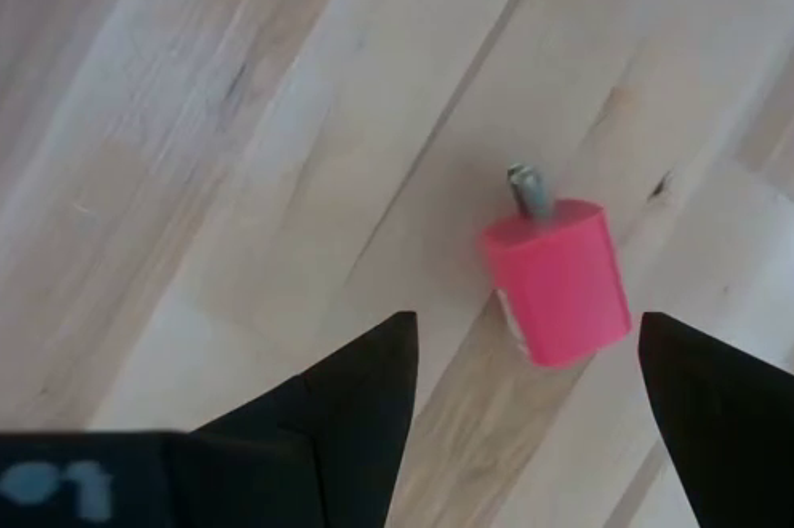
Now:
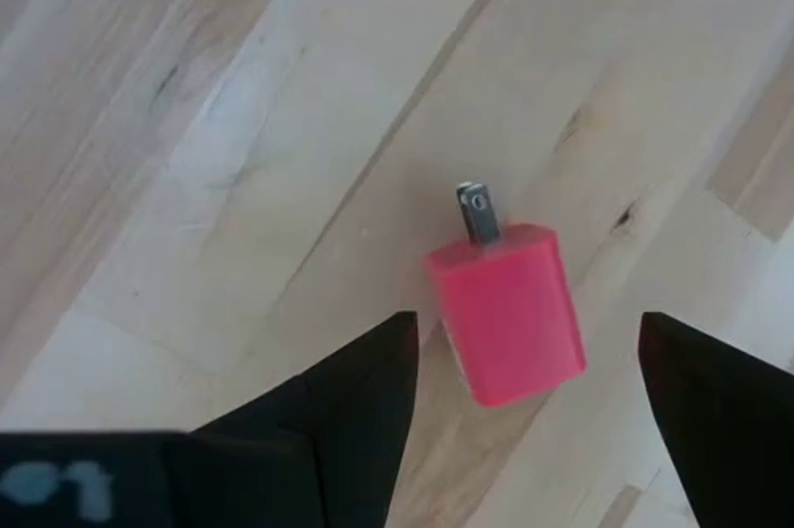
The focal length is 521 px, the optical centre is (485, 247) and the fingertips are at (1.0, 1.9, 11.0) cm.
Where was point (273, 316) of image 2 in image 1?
[343, 293]
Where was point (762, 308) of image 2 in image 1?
[787, 266]
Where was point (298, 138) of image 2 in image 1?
[358, 128]
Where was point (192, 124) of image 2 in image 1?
[261, 120]
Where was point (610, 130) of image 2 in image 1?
[643, 108]
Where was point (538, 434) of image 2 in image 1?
[583, 392]
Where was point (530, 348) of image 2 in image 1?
[584, 314]
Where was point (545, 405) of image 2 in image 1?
[588, 366]
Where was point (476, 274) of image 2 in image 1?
[530, 249]
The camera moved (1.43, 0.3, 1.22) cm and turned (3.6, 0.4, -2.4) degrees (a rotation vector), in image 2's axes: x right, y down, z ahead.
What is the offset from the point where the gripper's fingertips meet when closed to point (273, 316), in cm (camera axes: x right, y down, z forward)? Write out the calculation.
Match in image 1: (343, 293)
Lens distortion: small
Without the rotation = (343, 293) rotated by (-3.6, -0.4, 2.4) degrees = (336, 320)
Parallax in x = 336 - 273 = 63 px
Pixels from centre = 336 - 485 = -149 px
Depth = (focal length · move right - pixels from centre · move ahead) / parallax = (521 · 1.43 - (-149) · 1.22) / 63 = (745.03 - (-181.78)) / 63 = 926.81 / 63 = 14.7 cm
Right of the camera = (x - centre x) · depth / focal length = (273 - 485) · 14.7 / 521 = -6.0 cm
Down from the camera = (y - centre y) · depth / focal length = (316 - 247) · 14.7 / 521 = 1.9 cm
Offset = (right, down, depth) - fingertips = (-6.0, 1.9, 14.7) - (1.0, 1.9, 11.0) = (-7.0, 0.0, 3.7) cm
Between the fingers? no
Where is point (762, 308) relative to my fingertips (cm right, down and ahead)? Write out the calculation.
Match in image 1: (787, 266)
Lens distortion: small
Without the rotation = (787, 266) rotated by (-3.6, -0.4, 2.4) degrees = (782, 311)
Parallax in x = 782 - 762 = 20 px
Pixels from centre = 782 - 485 = 297 px
Depth = (focal length · move right - pixels from centre · move ahead) / parallax = (521 · 1.43 - 297 · 1.22) / 20 = (745.03 - 362.34) / 20 = 382.69 / 20 = 19.1 cm
Right of the camera = (x - centre x) · depth / focal length = (762 - 485) · 19.1 / 521 = 10.2 cm
Down from the camera = (y - centre y) · depth / focal length = (308 - 247) · 19.1 / 521 = 2.2 cm
Offset = (right, down, depth) - fingertips = (10.2, 2.2, 19.1) - (1.0, 1.9, 11.0) = (9.2, 0.3, 8.1) cm
Between the fingers? no
